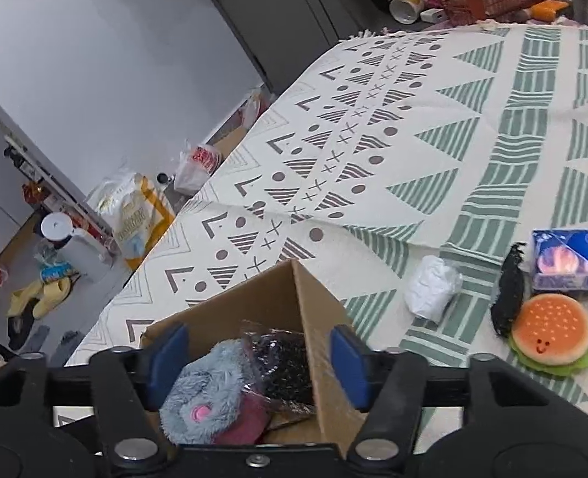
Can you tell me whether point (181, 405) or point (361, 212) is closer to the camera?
point (181, 405)
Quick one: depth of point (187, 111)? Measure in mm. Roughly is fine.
1527
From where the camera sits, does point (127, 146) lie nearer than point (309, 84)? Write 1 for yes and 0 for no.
0
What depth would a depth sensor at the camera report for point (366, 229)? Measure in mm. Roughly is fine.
381
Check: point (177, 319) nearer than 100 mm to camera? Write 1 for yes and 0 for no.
0
